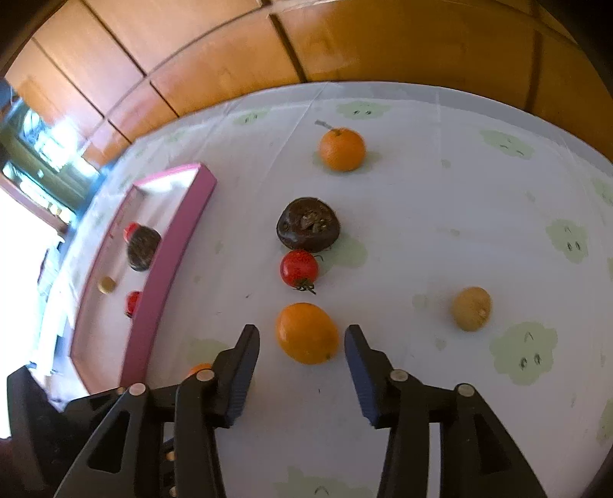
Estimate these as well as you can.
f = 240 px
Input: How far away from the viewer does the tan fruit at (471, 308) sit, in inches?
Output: The camera is 4 inches from the tan fruit at (471, 308).
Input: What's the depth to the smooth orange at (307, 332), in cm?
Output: About 13 centimetres from the camera.
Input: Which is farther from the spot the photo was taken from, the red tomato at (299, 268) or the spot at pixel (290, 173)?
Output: Looks like the spot at pixel (290, 173).
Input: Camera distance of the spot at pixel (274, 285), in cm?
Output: Around 18 centimetres.
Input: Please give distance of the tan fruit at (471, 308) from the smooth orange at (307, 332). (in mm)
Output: Just about 97 millimetres.
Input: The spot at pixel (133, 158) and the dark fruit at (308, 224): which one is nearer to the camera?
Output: Closer: the dark fruit at (308, 224)
